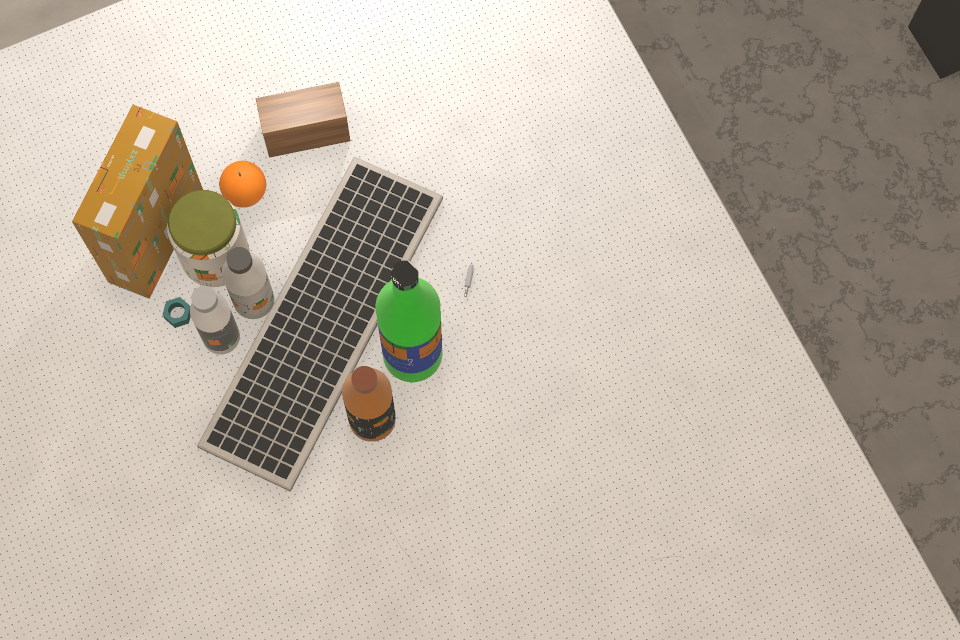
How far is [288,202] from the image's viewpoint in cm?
220.4

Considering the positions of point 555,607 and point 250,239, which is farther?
point 250,239

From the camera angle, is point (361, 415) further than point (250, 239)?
No

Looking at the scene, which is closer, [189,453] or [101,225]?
[101,225]

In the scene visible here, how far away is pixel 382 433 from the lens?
208.0 centimetres

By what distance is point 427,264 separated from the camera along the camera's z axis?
217.9 cm

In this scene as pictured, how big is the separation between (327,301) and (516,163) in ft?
1.033

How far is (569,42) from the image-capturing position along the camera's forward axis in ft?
7.486

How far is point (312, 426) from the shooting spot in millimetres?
2095

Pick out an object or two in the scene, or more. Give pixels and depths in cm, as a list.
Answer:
- keyboard (319, 325): 213.4 cm
- nut (173, 305): 214.8 cm

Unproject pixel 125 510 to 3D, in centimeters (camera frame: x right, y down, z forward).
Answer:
(-43.7, 23.5, 207.4)

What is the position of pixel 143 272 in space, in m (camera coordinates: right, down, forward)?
(-0.419, -0.059, 2.096)

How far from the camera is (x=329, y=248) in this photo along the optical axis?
2.166 meters

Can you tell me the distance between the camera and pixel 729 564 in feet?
6.757

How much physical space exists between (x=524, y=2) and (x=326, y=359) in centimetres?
57.6

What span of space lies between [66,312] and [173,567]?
36.3 cm

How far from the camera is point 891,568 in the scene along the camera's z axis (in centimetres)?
206.0

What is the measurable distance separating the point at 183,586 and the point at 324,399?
0.285 meters
